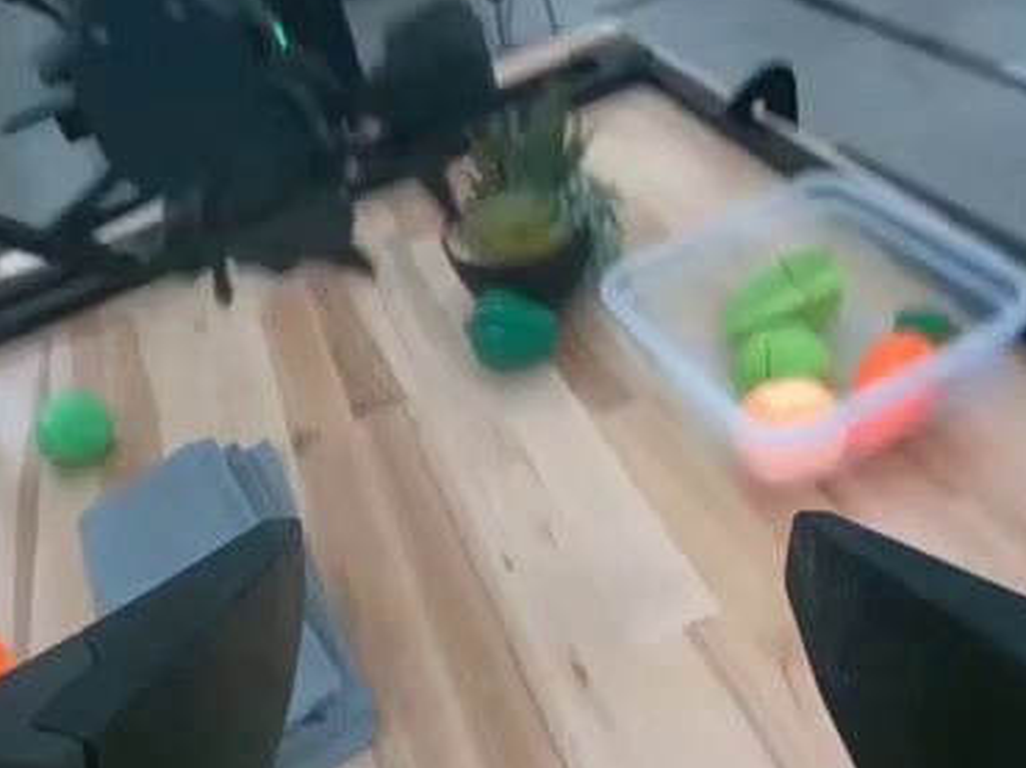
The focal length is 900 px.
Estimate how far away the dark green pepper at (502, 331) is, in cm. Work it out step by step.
Actual size ≈ 5.6 cm
Endpoints: (467, 331), (555, 331)
Size in pixels = 555 - 467 = 88 px
Distance = focal length * actual size / size in pixels = 900 * 5.6 / 88 = 57.3 cm
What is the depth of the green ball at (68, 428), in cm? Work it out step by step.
Actual size ≈ 4.8 cm
Endpoints: (37, 428), (112, 428)
Size in pixels = 112 - 37 = 75 px
Distance = focal length * actual size / size in pixels = 900 * 4.8 / 75 = 57.6 cm
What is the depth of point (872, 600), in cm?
8.8
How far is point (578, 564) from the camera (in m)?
0.462
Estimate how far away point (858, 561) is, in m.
0.090
